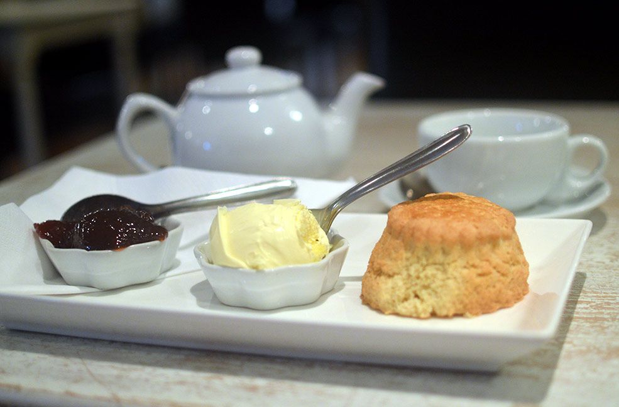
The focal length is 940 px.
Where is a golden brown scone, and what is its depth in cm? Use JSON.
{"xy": [445, 259], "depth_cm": 43.4}
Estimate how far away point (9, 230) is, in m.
0.47
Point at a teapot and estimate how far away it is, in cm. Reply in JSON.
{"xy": [254, 121], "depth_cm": 61.3}
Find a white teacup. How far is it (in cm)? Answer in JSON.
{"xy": [511, 157], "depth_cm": 55.3}
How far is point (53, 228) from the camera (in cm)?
48.2
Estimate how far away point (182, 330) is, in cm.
42.5
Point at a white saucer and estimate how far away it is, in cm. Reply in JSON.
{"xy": [533, 212], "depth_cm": 57.8}
